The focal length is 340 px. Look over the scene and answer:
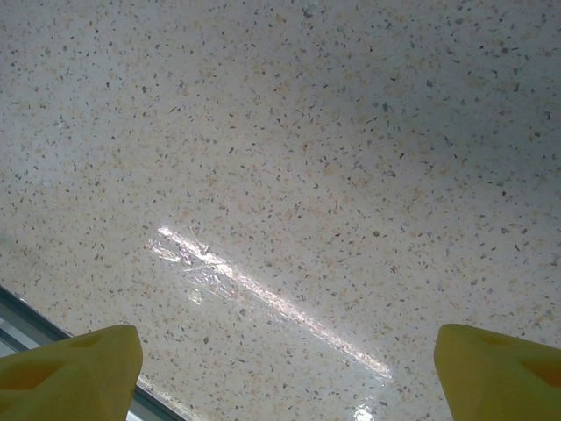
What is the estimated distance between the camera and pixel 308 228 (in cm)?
21.5

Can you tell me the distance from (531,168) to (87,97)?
0.926ft

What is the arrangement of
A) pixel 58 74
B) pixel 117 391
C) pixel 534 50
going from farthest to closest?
pixel 58 74
pixel 534 50
pixel 117 391

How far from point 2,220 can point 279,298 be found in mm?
224

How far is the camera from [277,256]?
0.221m

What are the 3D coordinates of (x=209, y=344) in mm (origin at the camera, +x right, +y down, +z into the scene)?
(-50, 91, 239)

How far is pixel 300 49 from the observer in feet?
0.667

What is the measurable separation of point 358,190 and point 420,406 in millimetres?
141

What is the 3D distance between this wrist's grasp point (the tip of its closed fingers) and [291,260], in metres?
0.127

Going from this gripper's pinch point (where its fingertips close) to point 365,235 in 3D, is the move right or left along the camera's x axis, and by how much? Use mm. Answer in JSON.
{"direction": "right", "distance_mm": 50}

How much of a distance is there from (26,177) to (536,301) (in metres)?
0.349

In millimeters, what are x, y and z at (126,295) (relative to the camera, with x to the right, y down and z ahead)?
(-113, 59, 248)

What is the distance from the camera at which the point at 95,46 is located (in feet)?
0.755

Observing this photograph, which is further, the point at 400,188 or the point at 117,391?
the point at 400,188

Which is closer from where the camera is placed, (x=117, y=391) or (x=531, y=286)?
(x=117, y=391)

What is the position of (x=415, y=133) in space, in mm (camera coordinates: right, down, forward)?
(77, -46, 196)

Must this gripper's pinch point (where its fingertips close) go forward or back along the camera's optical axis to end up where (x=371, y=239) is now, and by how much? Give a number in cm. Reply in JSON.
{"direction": "forward", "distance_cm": 11.5}

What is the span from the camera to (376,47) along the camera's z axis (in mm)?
195

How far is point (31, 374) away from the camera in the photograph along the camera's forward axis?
0.072m

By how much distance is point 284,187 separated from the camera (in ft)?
0.706

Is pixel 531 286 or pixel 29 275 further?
pixel 29 275

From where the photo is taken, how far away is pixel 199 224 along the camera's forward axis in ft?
0.754

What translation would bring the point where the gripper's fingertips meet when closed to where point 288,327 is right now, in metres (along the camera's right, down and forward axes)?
(0.003, 0.040, 0.133)

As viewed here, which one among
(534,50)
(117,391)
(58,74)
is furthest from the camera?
(58,74)

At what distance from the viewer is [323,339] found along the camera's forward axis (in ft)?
0.727

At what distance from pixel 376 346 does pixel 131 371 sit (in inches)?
6.51

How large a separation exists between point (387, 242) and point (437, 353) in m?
0.117
